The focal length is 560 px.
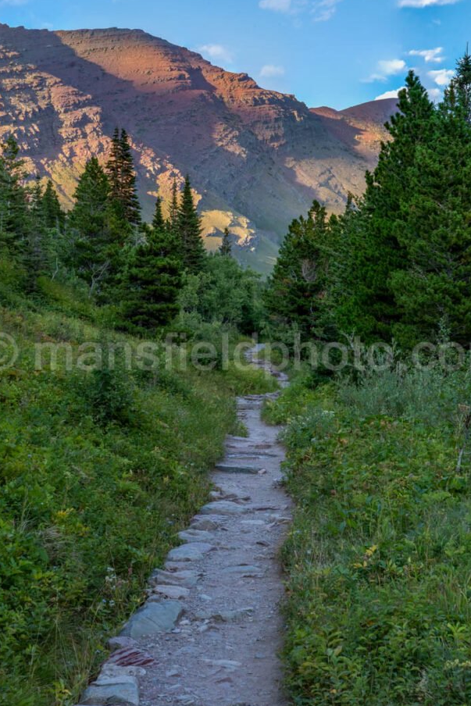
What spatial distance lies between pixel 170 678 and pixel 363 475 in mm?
4153

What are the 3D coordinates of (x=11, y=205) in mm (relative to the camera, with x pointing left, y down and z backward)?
(18884, -12474, -47308)

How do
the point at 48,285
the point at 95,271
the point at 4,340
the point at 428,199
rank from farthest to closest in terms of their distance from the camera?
the point at 95,271, the point at 48,285, the point at 428,199, the point at 4,340

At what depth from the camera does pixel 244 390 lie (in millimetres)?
26561

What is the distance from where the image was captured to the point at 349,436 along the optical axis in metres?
10.4

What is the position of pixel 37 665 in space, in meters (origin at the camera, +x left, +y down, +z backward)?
(1.56, 2.46, -4.41)

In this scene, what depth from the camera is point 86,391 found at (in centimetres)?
1083

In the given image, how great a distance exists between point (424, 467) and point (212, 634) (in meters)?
3.86

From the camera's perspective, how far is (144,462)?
948 centimetres

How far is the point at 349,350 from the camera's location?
19202mm

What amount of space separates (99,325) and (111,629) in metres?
22.2

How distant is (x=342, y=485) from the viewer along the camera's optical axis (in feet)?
27.2

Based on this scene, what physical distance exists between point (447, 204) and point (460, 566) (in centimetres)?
1516

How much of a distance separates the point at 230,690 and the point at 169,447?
6.32 meters

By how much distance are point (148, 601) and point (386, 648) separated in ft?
9.70

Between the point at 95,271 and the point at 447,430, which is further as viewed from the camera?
the point at 95,271

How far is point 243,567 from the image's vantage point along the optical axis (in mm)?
7249

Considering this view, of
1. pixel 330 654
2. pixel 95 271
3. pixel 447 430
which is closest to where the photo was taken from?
pixel 330 654

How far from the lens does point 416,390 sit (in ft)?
37.4

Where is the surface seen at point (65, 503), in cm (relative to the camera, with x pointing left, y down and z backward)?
(202, 178, -665)

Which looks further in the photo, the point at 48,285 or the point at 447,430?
the point at 48,285

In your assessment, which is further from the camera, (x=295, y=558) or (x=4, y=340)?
(x=4, y=340)

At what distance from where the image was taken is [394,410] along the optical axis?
11.5 metres
